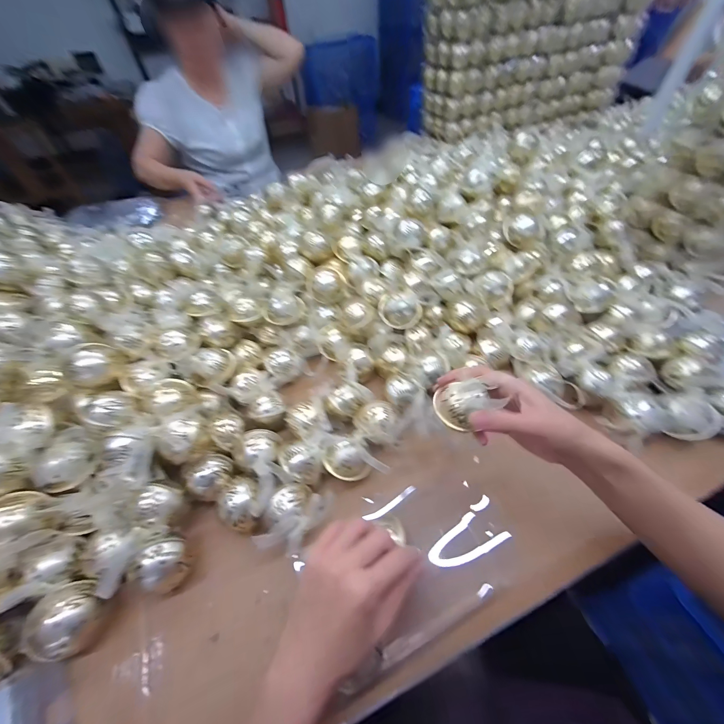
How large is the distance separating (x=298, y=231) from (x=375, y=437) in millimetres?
448

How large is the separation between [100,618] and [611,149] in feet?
4.314

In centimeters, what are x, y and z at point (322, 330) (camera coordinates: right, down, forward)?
(-6.4, -5.1, 49.5)

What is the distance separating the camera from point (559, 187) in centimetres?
67.1

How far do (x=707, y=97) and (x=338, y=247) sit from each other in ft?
2.055

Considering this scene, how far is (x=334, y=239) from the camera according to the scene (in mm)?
575

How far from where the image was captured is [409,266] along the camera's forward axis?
0.519 meters

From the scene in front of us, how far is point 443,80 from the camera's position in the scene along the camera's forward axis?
91.4 cm

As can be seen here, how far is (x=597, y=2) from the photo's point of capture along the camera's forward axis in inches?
35.84

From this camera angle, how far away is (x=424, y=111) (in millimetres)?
1052

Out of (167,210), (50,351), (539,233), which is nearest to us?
(50,351)

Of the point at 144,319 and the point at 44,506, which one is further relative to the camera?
the point at 144,319

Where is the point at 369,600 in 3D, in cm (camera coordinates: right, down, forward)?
(0.5, 17.8, 22.8)

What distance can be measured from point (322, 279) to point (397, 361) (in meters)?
0.188

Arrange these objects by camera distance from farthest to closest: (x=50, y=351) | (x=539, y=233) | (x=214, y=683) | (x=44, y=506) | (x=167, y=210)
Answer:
(x=167, y=210), (x=539, y=233), (x=50, y=351), (x=44, y=506), (x=214, y=683)

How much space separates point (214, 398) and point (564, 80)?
145.3 centimetres

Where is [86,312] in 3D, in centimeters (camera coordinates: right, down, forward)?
(-37.7, -6.8, 41.7)

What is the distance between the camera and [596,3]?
91.0cm

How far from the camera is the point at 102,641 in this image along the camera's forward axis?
0.978 ft

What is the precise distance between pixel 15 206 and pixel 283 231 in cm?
72.7

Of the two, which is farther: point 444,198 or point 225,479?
point 444,198

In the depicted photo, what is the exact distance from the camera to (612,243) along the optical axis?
574 mm

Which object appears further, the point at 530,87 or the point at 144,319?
the point at 530,87
